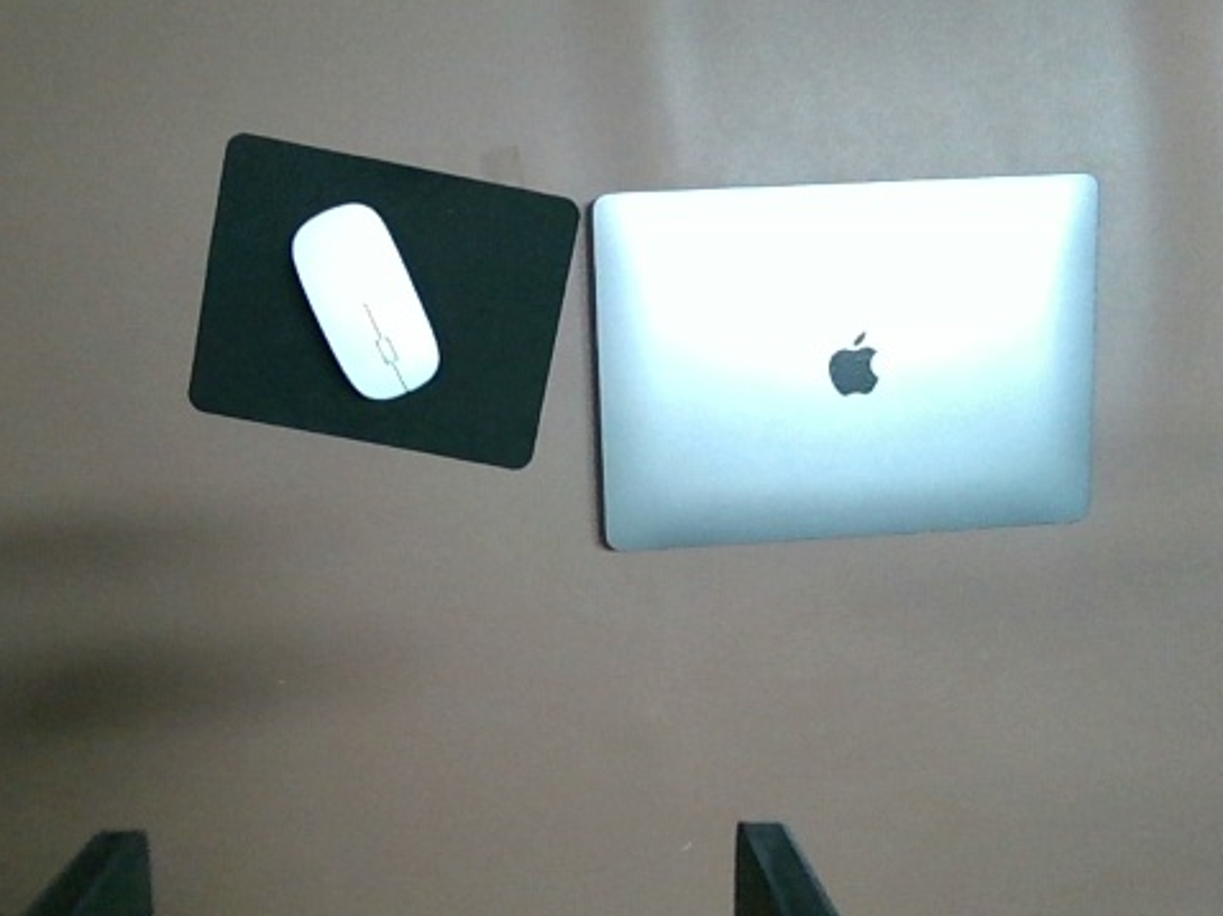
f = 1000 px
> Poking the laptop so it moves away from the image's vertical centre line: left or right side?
Left.
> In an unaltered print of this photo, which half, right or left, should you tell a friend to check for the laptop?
Right.
